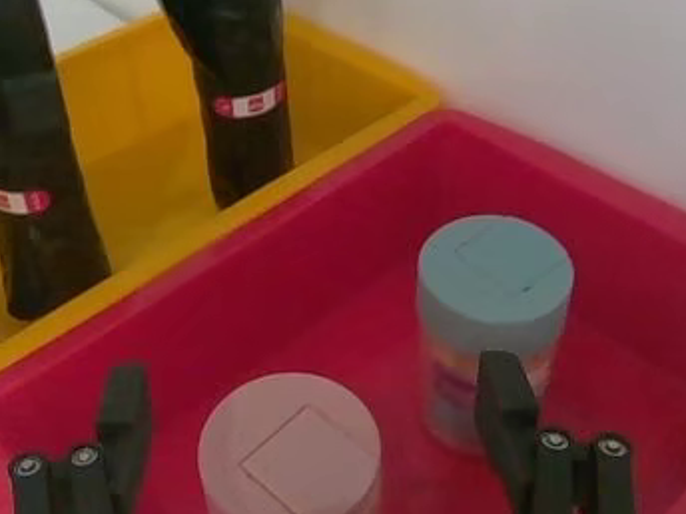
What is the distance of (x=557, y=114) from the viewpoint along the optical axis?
0.33 m

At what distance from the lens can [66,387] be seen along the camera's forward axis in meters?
0.26

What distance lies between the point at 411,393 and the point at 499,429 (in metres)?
0.16

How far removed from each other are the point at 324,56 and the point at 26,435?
0.24 m

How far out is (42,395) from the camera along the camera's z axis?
253 mm

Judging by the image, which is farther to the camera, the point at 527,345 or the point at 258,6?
the point at 258,6

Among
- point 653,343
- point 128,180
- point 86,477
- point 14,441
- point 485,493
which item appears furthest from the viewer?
point 128,180

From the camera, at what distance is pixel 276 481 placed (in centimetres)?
20.6

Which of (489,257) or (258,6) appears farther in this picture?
(258,6)

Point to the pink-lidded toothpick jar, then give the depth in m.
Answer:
(290, 469), 0.208 m

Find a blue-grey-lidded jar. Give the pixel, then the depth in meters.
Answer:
[497, 329], 0.245 meters

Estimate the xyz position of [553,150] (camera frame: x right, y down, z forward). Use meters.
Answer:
(0.086, -0.044, 0.329)

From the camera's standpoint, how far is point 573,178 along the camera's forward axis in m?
0.32

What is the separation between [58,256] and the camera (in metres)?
0.32

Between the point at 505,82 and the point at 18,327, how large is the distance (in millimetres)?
246

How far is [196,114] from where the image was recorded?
1.524 ft

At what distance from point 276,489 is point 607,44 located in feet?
0.68

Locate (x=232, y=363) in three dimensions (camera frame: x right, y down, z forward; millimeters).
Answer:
(-45, 43, 318)

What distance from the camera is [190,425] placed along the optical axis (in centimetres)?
31.0
